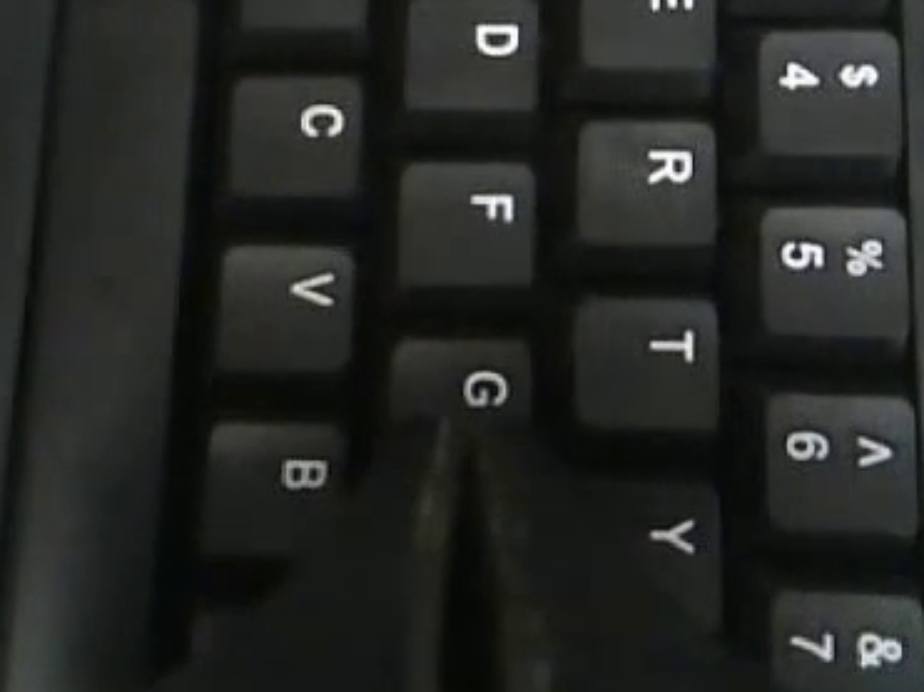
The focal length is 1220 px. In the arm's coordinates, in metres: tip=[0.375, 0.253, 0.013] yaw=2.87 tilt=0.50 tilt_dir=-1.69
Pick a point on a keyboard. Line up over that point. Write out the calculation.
Keyboard: pixel (653, 75)
Spot straight below the gripper: (466, 568)
Gap right in the picture ≈ 0.019 m
Gap up in the picture ≈ 0.050 m
Picture right, in the arm's axes = (cos(yaw), sin(yaw)) = (cos(2.87), sin(2.87)) = (-0.963, 0.268)
Picture up, in the arm's axes = (-sin(yaw), cos(yaw)) = (-0.268, -0.963)
Move = gap right · picture right + gap up · picture up = 0.019 · (-0.963, 0.268) + 0.050 · (-0.268, -0.963) = (-0.032, -0.043) m
Goal = tip + move = (0.375, 0.253) + (-0.032, -0.043) = (0.343, 0.210) m
Distance to move = √((-0.032)² + (-0.043)²) = 0.054 m
Lined up before moving (within 0.02 m)? 0.054 ≥ 0.02, so no
